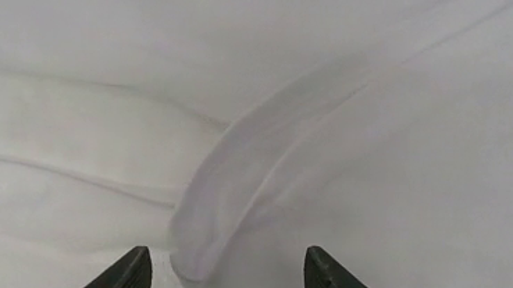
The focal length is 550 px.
The white cloth near (31,34) lies to the gripper's left.
Ignoring sideways offset, the white cloth near (31,34) is ahead of the fingertips along the tool axis by 10cm.
